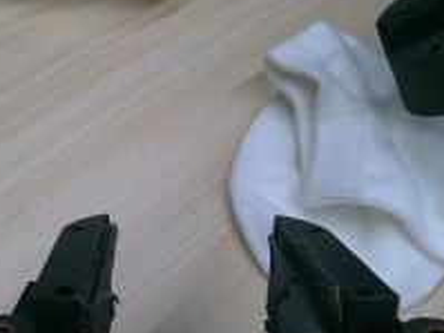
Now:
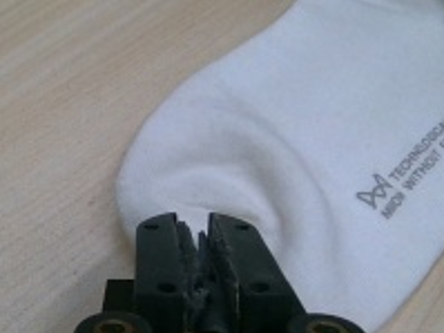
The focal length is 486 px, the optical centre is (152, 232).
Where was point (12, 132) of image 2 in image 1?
[71, 170]
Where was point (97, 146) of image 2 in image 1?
[142, 183]
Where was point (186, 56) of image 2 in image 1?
[218, 110]
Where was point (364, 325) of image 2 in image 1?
out of view
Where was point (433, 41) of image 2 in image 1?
hidden
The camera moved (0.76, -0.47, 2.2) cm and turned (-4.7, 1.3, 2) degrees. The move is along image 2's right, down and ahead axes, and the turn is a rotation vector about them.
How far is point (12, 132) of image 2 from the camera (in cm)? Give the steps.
Same point in image 1: (71, 170)
Lens distortion: small
With the camera's turn undone = (71, 170) rotated by (4.7, -1.3, -2) degrees = (56, 132)
Shift in x = 56 - 12 = 44 px
Pixels from centre = 56 - 152 = -96 px
Depth = (focal length × move right - pixels from centre × move ahead) / shift = (486 × 0.76 - (-96) × 2.2) / 44 = (369.36 - (-211.2)) / 44 = 580.56 / 44 = 13.2 cm
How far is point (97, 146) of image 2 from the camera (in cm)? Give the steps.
Same point in image 1: (142, 183)
Lens distortion: small
With the camera's turn undone = (142, 183) rotated by (4.7, -1.3, -2) degrees = (128, 143)
Shift in x = 128 - 97 = 31 px
Pixels from centre = 128 - 152 = -24 px
Depth = (focal length × move right - pixels from centre × move ahead) / shift = (486 × 0.76 - (-24) × 2.2) / 31 = (369.36 - (-52.8)) / 31 = 422.16 / 31 = 13.6 cm
